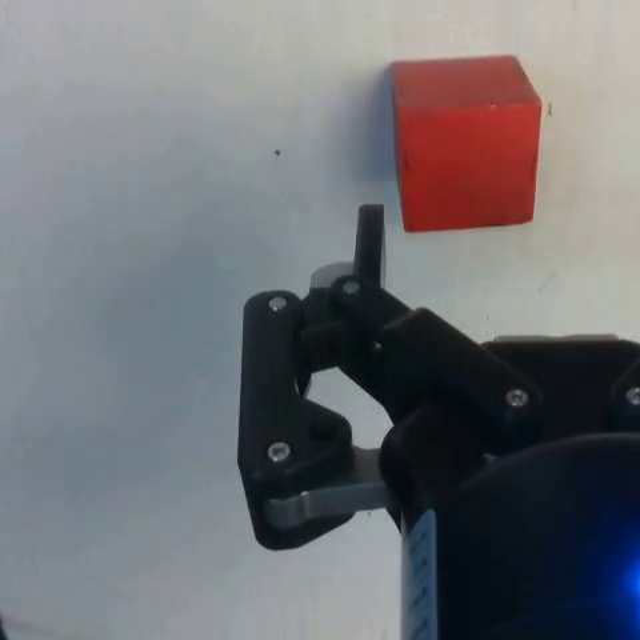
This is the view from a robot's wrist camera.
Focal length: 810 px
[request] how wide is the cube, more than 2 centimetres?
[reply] yes
